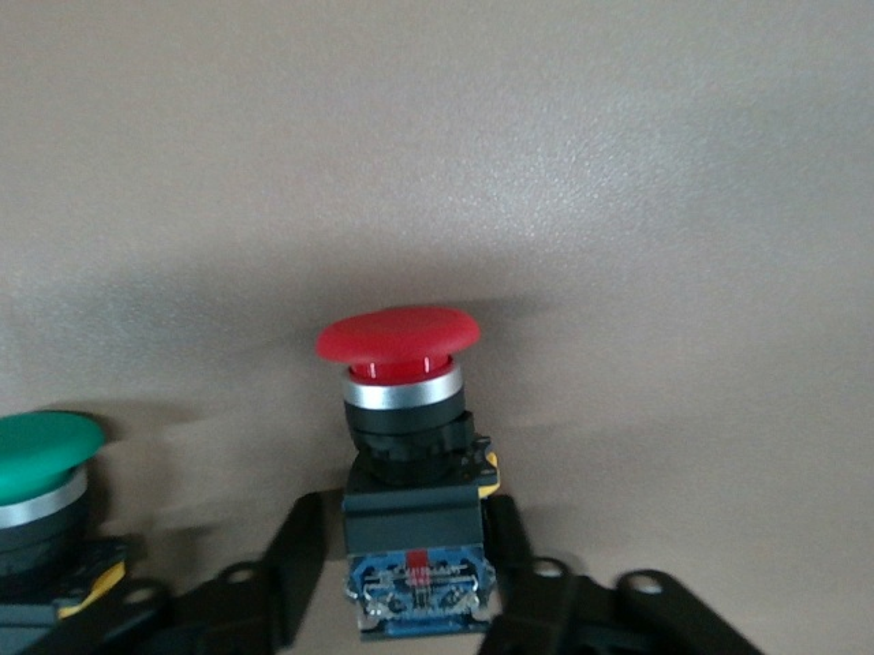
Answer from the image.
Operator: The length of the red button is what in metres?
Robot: 0.038
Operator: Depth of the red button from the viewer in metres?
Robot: 0.123
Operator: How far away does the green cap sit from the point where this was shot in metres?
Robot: 0.131
